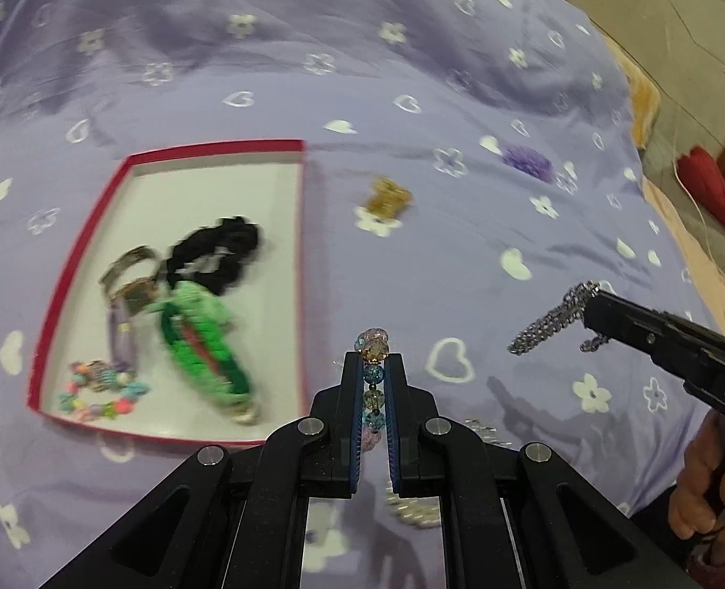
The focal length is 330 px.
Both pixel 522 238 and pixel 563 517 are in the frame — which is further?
pixel 522 238

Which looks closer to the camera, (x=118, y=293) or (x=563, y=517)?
(x=563, y=517)

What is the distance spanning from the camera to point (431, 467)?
71mm

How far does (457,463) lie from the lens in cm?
6.7

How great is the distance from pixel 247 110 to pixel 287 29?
0.579 ft

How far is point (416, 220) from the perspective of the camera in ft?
1.029

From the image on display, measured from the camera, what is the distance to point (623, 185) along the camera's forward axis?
0.572 meters

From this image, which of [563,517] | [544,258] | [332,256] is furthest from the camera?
[544,258]

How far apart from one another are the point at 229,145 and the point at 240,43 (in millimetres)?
217

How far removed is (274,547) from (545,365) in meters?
0.262

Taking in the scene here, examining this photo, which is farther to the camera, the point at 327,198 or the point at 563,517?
the point at 327,198

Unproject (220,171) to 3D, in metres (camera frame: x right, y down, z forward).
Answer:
(-0.153, -0.129, 0.309)

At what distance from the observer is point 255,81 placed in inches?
14.51

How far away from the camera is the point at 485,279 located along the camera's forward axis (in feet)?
0.947

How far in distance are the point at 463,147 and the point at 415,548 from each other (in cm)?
46.5

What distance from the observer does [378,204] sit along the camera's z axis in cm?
30.3

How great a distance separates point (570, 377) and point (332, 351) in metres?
0.204

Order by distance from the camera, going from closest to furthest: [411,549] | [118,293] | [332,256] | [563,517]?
[563,517]
[411,549]
[118,293]
[332,256]

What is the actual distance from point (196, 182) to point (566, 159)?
66.5 cm

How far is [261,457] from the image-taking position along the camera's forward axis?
0.069 meters

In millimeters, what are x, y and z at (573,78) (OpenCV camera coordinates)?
(446, -454, 472)

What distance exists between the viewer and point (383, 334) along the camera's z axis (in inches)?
5.14

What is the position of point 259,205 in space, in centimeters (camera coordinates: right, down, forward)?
(-9.7, -8.3, 28.9)
